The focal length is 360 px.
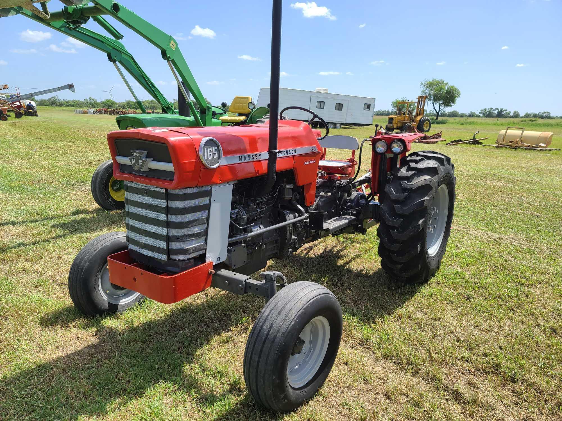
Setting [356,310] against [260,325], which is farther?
[356,310]

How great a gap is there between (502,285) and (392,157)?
5.56 ft

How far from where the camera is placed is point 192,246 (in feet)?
7.31

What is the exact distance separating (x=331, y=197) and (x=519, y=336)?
208 cm

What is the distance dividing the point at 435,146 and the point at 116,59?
1494 cm

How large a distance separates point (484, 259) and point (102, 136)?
16455 mm

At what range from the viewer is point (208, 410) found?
6.94ft

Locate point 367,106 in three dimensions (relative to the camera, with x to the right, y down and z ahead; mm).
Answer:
(6717, -8094, 28141)

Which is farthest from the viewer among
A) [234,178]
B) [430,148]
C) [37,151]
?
[430,148]

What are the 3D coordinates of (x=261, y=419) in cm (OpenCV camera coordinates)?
(-11, 119, 206)

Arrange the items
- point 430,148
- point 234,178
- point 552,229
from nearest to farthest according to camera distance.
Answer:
point 234,178
point 552,229
point 430,148

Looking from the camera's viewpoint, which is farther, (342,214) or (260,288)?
(342,214)

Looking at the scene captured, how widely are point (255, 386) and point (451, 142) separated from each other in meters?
18.1

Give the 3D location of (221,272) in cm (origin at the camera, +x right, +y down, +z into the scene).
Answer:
(-40, 41, 239)

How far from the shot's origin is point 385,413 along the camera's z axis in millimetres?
2152

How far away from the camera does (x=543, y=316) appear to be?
312 cm

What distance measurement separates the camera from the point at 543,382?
236 cm

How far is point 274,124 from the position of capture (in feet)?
7.44

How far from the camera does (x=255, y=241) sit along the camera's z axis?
9.05 ft

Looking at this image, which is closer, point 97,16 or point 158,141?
point 158,141

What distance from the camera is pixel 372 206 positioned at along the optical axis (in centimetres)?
408

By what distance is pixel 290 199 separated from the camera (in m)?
3.10

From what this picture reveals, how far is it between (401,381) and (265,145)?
186 centimetres
